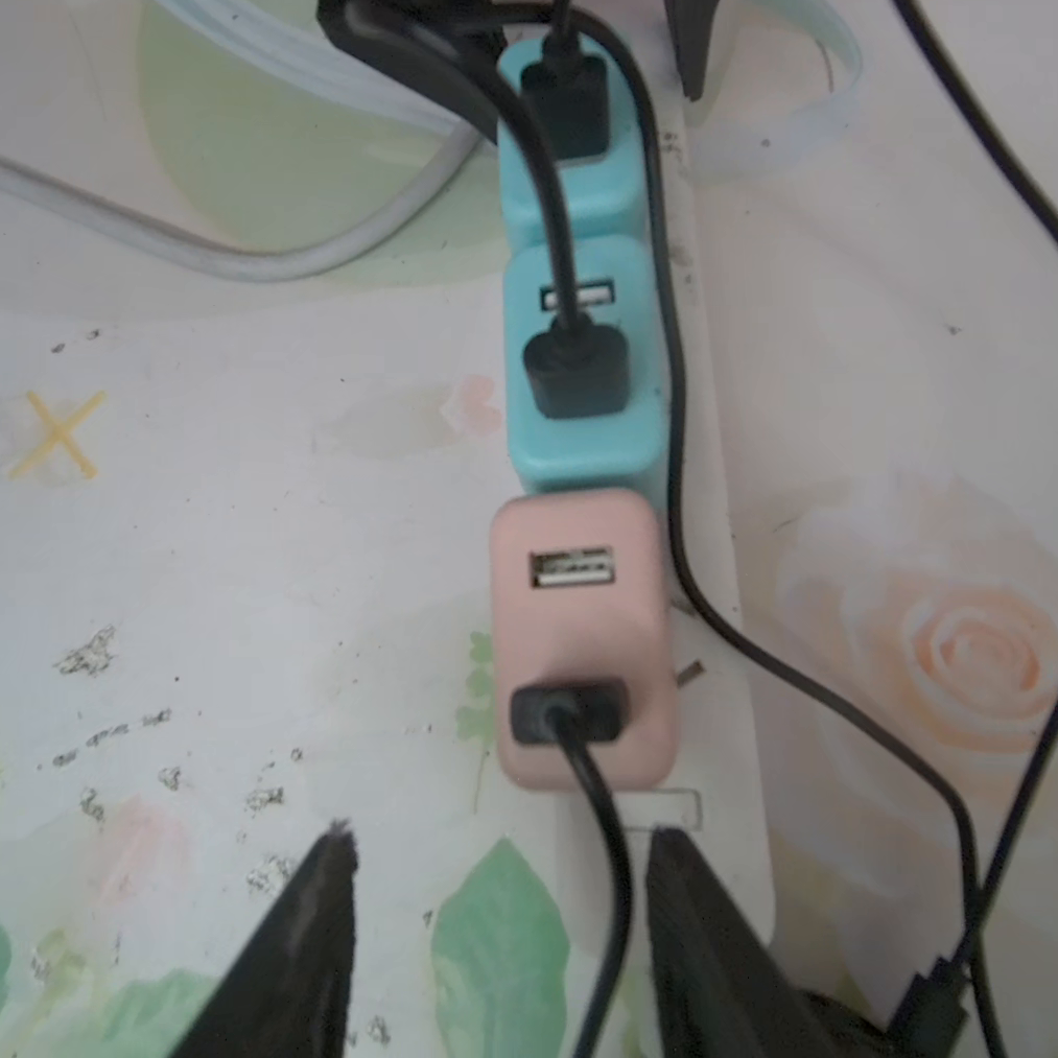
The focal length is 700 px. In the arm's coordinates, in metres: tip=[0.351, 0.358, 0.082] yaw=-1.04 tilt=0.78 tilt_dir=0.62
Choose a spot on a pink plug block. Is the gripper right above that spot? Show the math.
Pink plug block: at (573, 631)
Where the gripper would land: (529, 794)
Gap right in the image ≈ 0.010 m
Gap up in the image ≈ 0.029 m
Image right, in the arm's axes = (cos(yaw), sin(yaw)) = (cos(-1.04), sin(-1.04)) = (0.506, -0.862)
Image up, in the arm's axes = (-sin(yaw), cos(yaw)) = (0.862, 0.506)
Move = gap right · image right + gap up · image up = 0.010 · (0.506, -0.862) + 0.029 · (0.862, 0.506) = (0.030, 0.006) m
New position = tip + move = (0.351, 0.358) + (0.030, 0.006) = (0.381, 0.364) m
Length of the move = √(0.030² + 0.006²) = 0.031 m
Lined up (within 0.02 m)? 0.031 ≥ 0.02, so no
